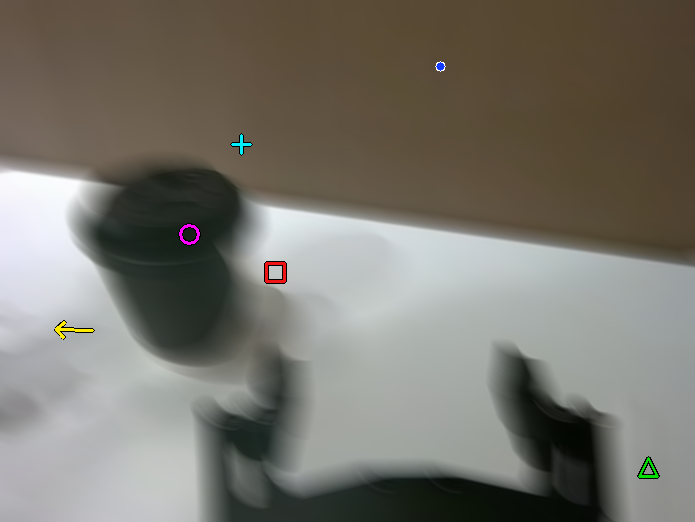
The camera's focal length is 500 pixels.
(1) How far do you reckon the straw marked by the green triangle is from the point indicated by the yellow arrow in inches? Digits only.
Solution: 15.0
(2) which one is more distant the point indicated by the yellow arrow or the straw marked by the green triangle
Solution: point indicated by the yellow arrow
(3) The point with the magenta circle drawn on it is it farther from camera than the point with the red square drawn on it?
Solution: No
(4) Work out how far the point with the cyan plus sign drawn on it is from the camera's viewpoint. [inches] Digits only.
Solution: 18.0
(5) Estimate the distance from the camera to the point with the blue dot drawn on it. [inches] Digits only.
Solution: 14.5
